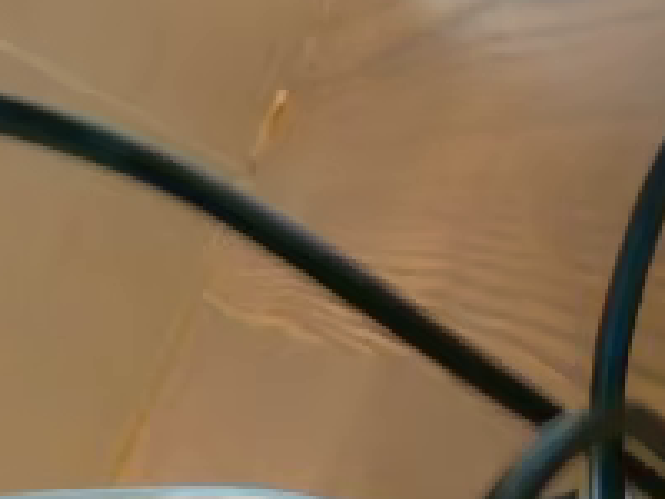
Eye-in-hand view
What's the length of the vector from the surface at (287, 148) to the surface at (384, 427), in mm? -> ~389 mm.
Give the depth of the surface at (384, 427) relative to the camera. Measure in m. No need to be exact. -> ~0.59 m.
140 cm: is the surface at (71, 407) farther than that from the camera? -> No.
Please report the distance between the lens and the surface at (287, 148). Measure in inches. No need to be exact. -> ~36 in.
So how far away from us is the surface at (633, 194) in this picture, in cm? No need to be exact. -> ~49 cm.
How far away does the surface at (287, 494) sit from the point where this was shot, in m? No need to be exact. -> ~0.64 m.
